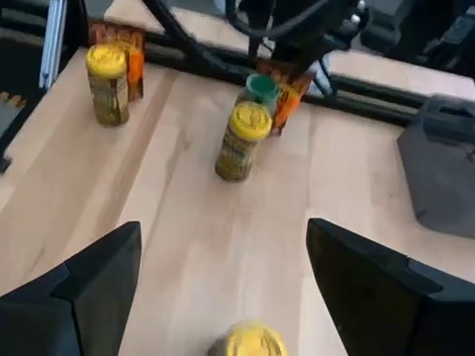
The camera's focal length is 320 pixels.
Euclidean distance, fingertips → the orange-brown packet at column 106, row 31? (in millimeters) Format: JSON
=> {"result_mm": 407}
how much to move the arm left or right and up or down so it lines up with the yellow-lidded jar at column 106, row 62
(in millimeters) Format: JSON Use signs: + is right and down.
=> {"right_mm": -116, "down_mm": -52}
How far is the green-lidded jar at column 260, row 92 displaced sideways from the gripper fingers? (in millimeters) Format: JSON Count right as positive.
=> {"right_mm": 74}
side-to-side offset of the lid at column 251, row 122 from fingertips
(in millimeters) Format: JSON Use signs: + is right.
=> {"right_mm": 58}
